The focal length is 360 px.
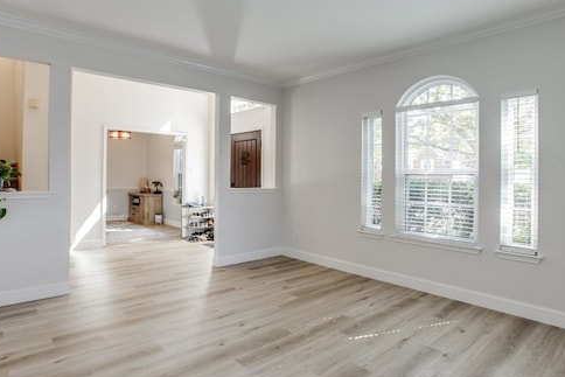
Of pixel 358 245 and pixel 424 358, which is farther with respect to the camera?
pixel 358 245

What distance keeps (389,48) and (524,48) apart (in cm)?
126

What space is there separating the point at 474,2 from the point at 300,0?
1.45 metres

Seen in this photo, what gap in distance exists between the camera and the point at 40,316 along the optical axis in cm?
306

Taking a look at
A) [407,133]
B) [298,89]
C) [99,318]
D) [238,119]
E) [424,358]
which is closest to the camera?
[424,358]

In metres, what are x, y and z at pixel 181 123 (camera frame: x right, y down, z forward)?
(-2.10, -1.36, 7.22)

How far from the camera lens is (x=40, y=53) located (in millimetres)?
3345

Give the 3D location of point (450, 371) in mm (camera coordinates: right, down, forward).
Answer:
(1093, 1199, 2461)

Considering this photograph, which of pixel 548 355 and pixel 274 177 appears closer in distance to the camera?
pixel 548 355

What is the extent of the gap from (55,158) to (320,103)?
3.40m

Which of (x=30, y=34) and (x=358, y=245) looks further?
(x=358, y=245)

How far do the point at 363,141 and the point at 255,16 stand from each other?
6.96 ft

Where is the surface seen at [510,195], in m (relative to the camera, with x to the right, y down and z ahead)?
(2.13, 0.06, 3.47)

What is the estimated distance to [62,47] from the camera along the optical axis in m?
3.48

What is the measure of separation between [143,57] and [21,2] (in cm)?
131

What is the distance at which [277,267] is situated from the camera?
495 cm

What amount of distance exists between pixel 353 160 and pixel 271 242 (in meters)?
1.87

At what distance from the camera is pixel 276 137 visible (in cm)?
565

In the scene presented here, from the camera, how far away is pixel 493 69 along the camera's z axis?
3520mm

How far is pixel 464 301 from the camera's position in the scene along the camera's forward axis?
12.3 feet

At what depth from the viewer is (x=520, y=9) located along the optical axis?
3145mm

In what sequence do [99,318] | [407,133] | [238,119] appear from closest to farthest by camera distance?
[99,318] < [407,133] < [238,119]

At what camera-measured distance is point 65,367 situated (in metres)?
2.30
